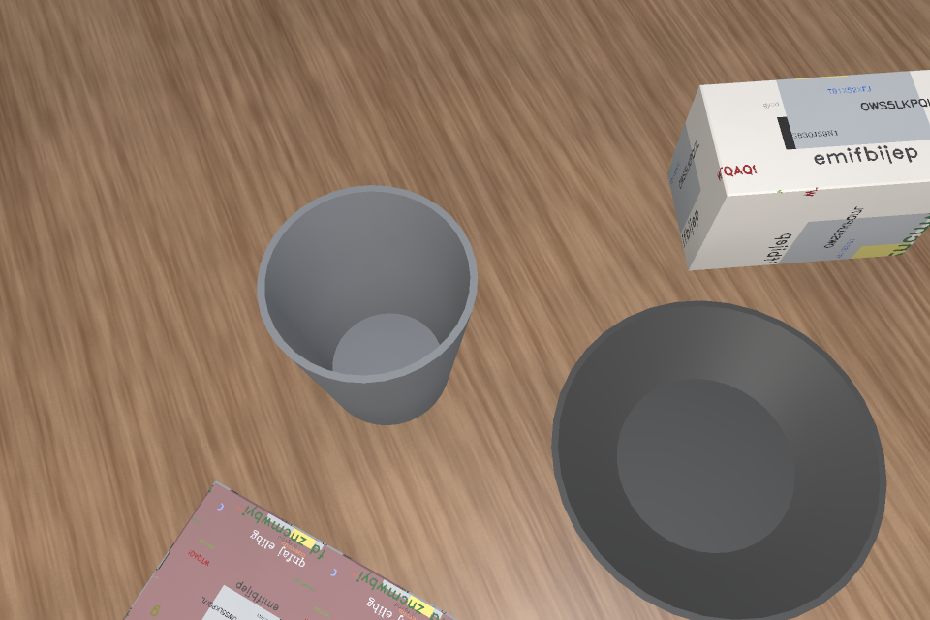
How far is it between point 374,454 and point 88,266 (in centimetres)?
18.5

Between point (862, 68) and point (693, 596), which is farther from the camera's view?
point (862, 68)

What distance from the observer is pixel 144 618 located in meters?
0.303

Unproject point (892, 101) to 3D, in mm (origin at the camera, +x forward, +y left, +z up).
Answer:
(397, -201, 98)

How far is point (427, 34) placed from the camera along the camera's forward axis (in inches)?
20.10

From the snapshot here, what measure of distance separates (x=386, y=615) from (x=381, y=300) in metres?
0.163

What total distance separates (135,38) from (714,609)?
44.8cm

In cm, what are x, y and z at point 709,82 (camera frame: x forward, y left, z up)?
(49.5, -14.3, 13.3)

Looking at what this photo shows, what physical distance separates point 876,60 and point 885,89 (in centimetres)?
11.9

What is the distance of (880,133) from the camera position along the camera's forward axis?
1.278 feet

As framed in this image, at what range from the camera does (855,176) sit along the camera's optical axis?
1.245 ft

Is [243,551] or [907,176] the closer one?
[243,551]

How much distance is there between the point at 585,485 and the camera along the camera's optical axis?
1.248ft

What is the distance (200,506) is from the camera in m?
0.320

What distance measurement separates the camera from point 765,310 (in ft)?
1.424

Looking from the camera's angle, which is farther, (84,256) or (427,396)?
(84,256)

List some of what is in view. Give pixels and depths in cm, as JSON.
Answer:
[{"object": "plate", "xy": [719, 463], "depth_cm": 39.7}, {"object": "cup", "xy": [370, 298], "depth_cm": 41.6}]

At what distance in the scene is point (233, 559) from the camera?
1.023ft
